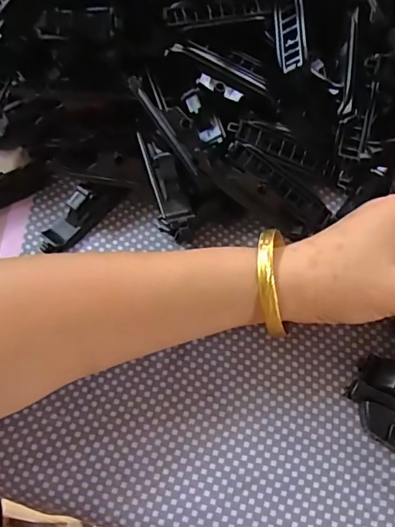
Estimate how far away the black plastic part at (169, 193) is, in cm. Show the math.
Endpoints: (153, 142), (178, 242)
Physical span ≈ 6.1 cm
Span in the image = sqrt((178 - 153)^2 + (242 - 142)^2) = 103 px
Focal length ≈ 460 px
Distance from the camera = focal length * physical span / span in the image = 460 * 6.1 / 103 = 27.2 cm
